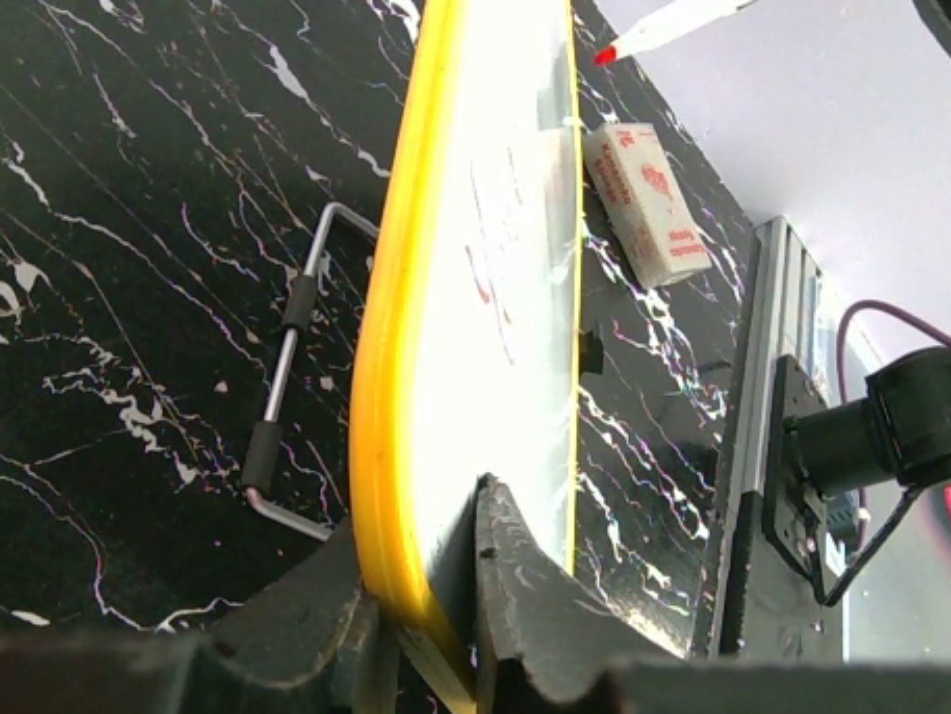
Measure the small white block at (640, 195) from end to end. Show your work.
Actual size ≈ 11.8 cm
Endpoints: (609, 124), (679, 282)
Apparent size = √((679 − 609)² + (282 − 124)²) = 173 px
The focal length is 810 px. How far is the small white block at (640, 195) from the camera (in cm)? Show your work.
Depth = focal length × actual size / apparent size = 810 × 11.8 / 173 = 55.2 cm
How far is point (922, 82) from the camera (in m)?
0.705
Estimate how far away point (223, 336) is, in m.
0.300
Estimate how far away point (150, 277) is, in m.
0.286
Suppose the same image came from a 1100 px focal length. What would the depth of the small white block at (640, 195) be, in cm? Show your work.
Depth = focal length × actual size / apparent size = 1100 × 11.8 / 173 = 75.0 cm
